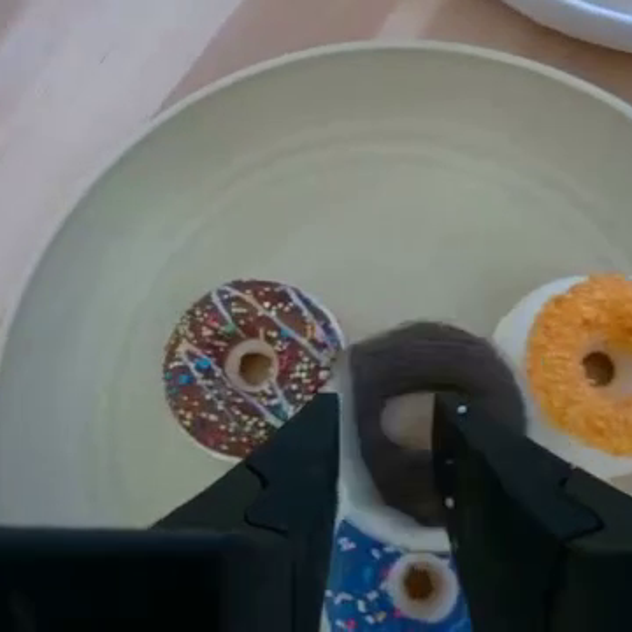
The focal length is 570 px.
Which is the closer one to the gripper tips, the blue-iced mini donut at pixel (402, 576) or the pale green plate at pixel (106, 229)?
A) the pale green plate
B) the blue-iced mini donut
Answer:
B) the blue-iced mini donut
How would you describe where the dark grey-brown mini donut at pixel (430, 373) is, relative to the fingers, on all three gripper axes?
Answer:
1.2 cm to the right, 0.6 cm up and 0.9 cm forward.
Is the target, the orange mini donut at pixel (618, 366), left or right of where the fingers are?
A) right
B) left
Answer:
A) right
